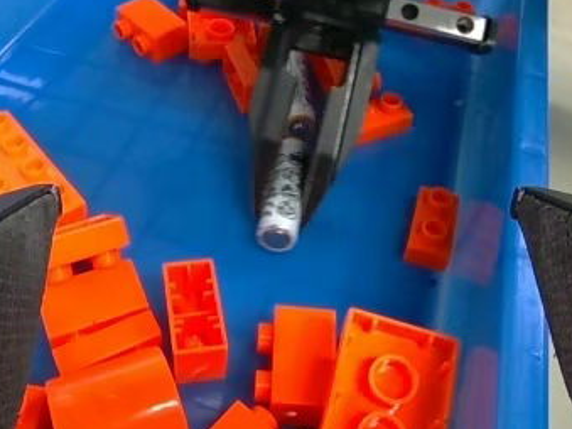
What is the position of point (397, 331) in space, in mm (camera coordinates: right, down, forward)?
(30, 32, 187)

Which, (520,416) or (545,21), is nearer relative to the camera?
(520,416)

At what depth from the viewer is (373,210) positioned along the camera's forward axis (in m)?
0.25

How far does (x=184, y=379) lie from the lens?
0.648 ft

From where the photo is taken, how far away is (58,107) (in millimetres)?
269

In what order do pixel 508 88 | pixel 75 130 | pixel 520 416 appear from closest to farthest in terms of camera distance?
pixel 520 416, pixel 508 88, pixel 75 130

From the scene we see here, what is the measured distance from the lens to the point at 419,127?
281 mm

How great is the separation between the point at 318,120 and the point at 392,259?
0.06 metres

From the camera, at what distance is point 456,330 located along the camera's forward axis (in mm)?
199

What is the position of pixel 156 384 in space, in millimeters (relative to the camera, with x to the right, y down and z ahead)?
(-32, 42, 167)

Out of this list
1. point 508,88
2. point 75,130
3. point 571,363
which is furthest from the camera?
point 75,130

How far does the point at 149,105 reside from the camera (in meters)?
0.28

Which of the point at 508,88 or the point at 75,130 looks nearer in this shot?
the point at 508,88

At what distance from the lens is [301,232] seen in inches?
9.44

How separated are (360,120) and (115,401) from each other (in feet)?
0.41

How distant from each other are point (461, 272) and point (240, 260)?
0.235 ft

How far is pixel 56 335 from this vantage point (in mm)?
191

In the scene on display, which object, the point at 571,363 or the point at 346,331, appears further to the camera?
the point at 346,331

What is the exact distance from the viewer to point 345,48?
0.776 feet

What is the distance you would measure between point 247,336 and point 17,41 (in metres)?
0.18

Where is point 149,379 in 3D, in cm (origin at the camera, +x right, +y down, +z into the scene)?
(-3.4, 4.1, 16.7)

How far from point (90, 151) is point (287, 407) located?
12.9 centimetres
